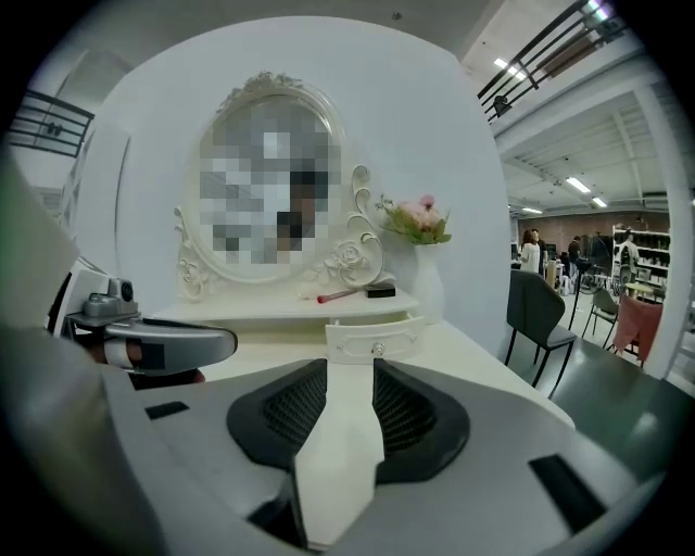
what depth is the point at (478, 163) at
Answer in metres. approx. 0.424 m
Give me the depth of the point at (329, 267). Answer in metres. approx. 0.411 m
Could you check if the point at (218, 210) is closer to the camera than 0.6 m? yes
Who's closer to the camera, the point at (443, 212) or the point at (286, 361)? the point at (286, 361)
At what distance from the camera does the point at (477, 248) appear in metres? approx. 0.468 m
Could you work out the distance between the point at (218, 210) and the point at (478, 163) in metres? approx. 0.880 m
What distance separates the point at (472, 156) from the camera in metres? approx. 0.419 m
